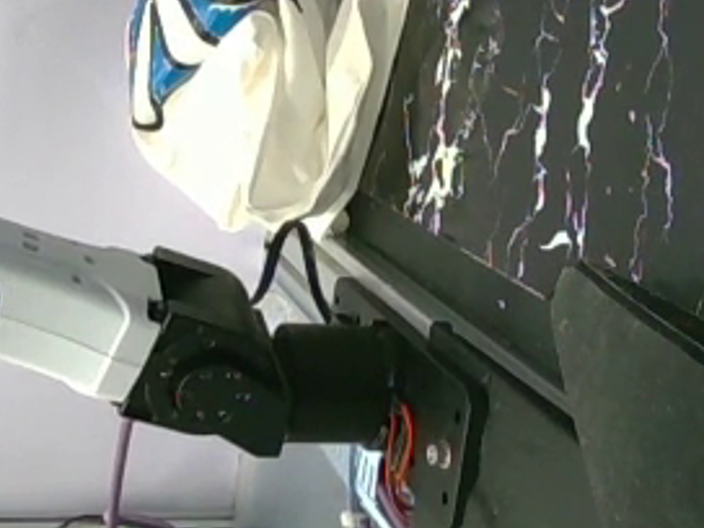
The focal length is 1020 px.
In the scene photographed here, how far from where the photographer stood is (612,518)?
0.429 feet

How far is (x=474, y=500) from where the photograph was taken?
18.52 inches

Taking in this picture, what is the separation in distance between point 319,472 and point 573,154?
341 millimetres

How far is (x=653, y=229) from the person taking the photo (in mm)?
362

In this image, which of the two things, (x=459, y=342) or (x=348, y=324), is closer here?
(x=459, y=342)

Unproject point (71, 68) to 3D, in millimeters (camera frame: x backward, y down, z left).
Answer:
(-747, -148, 213)

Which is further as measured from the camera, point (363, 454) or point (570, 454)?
point (363, 454)

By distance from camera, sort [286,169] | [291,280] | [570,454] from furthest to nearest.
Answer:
1. [291,280]
2. [286,169]
3. [570,454]

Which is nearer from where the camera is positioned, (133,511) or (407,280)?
(407,280)

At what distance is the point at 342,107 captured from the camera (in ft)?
1.991

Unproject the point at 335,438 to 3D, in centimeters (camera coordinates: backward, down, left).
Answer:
(-53.8, 8.9, 1.0)

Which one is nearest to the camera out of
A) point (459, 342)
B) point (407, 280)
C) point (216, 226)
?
point (459, 342)

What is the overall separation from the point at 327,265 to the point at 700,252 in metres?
0.362

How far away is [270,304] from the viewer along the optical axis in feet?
2.658

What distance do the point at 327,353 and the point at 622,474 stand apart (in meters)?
0.404

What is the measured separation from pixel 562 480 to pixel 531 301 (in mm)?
77

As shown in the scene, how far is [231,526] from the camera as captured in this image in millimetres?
882

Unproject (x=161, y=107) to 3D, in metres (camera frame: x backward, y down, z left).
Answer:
(-0.691, -0.109, 0.132)

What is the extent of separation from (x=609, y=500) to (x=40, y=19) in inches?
26.99

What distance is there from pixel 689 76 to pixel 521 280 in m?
0.131

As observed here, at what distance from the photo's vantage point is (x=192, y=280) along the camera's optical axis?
506 millimetres

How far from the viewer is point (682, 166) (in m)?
0.347

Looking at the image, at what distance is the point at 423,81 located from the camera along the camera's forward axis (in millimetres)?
555
